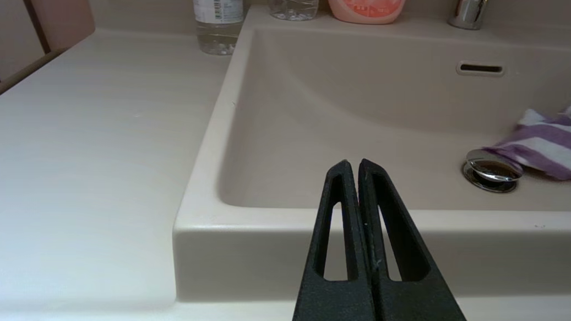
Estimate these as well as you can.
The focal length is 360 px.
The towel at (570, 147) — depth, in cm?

About 40.3 cm.

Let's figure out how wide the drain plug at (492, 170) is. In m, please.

I'd estimate 0.062 m.

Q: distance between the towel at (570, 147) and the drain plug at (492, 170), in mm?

Just about 89 mm.

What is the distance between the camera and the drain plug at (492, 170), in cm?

Depth: 41.3 cm.

